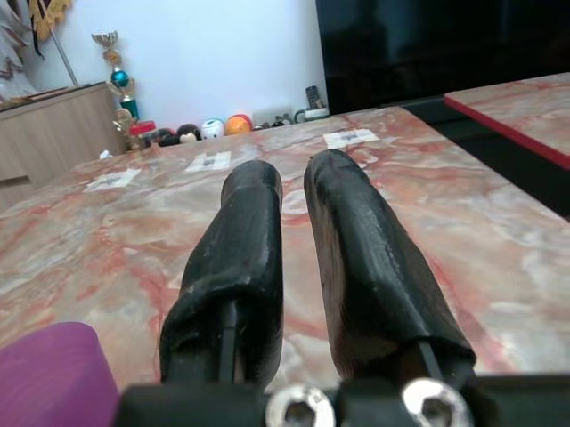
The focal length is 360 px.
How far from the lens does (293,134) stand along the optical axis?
0.859 meters

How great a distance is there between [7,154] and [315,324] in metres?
1.041

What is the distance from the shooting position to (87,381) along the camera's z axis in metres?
0.196

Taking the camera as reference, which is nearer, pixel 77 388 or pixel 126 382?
pixel 77 388

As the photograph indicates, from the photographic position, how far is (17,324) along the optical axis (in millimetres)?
377

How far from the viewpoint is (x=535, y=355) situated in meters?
0.241

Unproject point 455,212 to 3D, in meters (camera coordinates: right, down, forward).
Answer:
(0.202, 0.002, 0.421)

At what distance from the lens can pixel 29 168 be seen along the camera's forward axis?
99.1cm

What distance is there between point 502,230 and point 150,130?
125.5 cm

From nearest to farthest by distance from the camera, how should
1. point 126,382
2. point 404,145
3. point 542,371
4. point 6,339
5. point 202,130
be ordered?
1. point 542,371
2. point 126,382
3. point 6,339
4. point 404,145
5. point 202,130

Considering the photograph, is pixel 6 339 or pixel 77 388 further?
pixel 6 339

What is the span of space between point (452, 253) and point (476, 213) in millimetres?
88

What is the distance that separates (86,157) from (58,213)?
65.2cm

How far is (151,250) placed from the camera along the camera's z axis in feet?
1.542

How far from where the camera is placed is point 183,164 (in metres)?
0.805

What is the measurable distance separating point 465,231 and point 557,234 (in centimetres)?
8.3

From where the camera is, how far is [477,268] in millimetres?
328

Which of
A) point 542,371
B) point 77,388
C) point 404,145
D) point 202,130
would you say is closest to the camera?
point 77,388

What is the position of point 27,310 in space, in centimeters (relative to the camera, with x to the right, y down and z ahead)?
(-28.8, 11.2, 39.6)

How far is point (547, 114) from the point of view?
62.9 cm

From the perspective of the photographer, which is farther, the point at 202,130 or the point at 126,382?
the point at 202,130

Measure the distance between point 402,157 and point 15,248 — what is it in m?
0.640

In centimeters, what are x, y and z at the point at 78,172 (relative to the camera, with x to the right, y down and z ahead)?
(-52.5, -9.9, 90.3)
